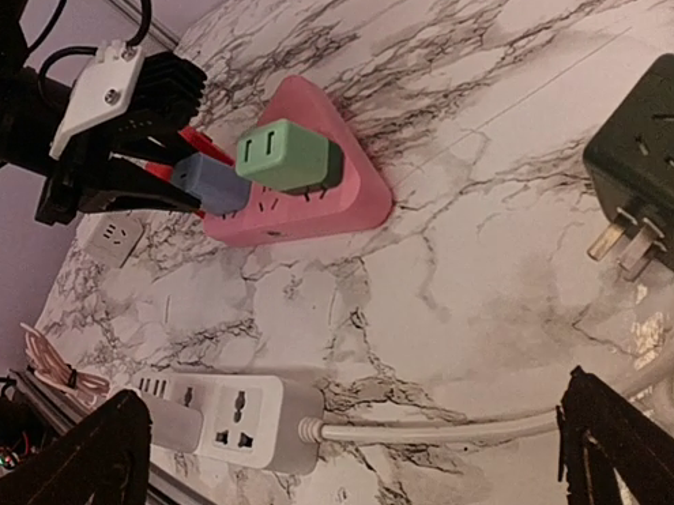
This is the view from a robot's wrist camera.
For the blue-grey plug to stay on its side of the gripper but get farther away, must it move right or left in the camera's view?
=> Left
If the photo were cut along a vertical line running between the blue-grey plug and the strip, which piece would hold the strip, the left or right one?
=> Right
